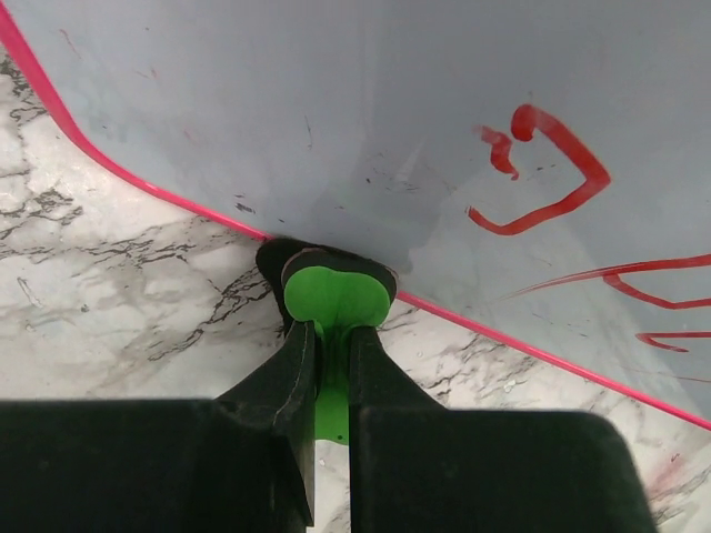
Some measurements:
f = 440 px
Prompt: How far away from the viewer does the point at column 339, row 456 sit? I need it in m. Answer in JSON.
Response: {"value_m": 0.194}

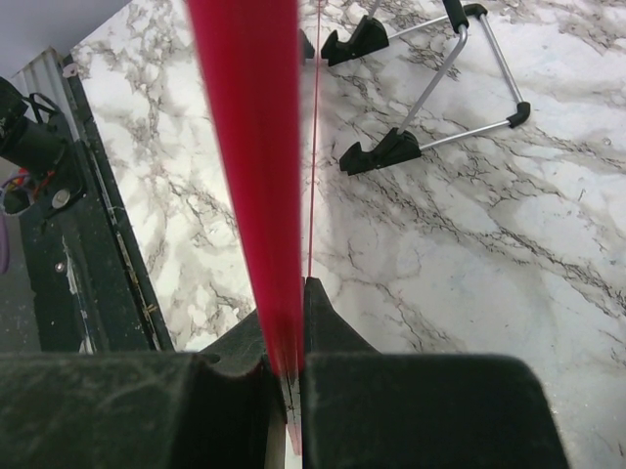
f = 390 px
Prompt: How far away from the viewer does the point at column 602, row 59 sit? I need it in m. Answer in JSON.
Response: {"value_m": 0.328}

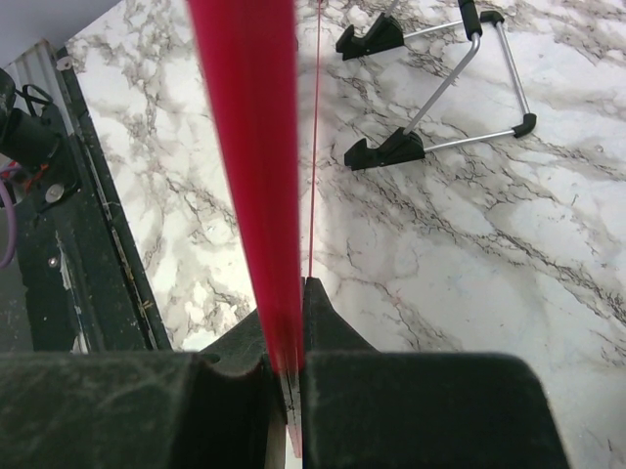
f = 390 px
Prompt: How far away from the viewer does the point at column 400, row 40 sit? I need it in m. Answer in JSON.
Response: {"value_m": 0.416}

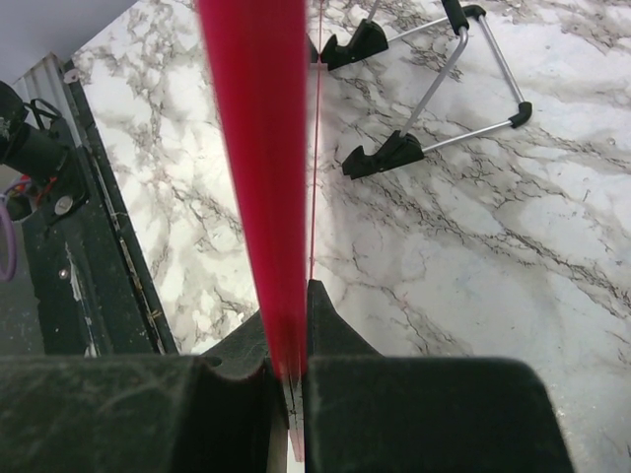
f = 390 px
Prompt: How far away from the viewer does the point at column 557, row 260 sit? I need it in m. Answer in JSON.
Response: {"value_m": 0.285}

